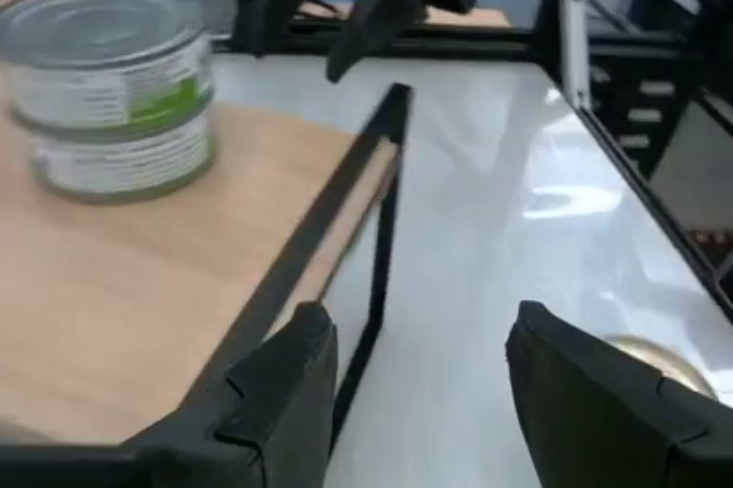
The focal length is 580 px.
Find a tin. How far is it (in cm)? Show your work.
Location: (97, 42)
Endpoints: (3, 73), (208, 43)
Size in the image = √((208 - 3)² + (73 - 43)²) = 207 px
True size ≈ 7.8 cm
Distance from the camera = focal length · true size / size in the image = 580 · 7.8 / 207 = 21.9 cm
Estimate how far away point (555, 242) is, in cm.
48.9
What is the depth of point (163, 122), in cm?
23.5
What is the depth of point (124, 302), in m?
0.208
